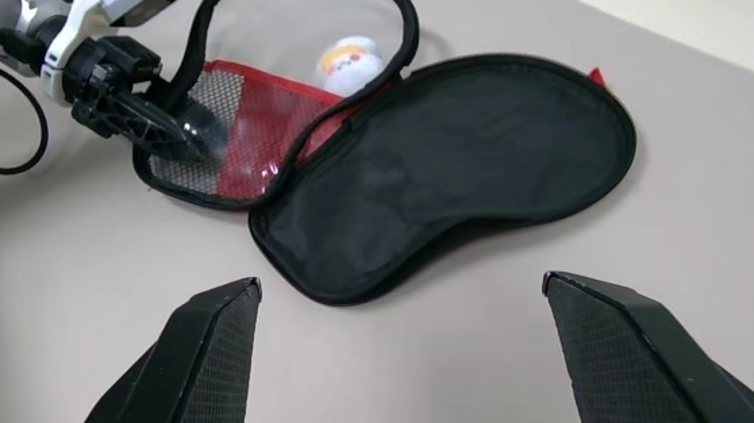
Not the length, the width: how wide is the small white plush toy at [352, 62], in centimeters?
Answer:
5.6 cm wide.
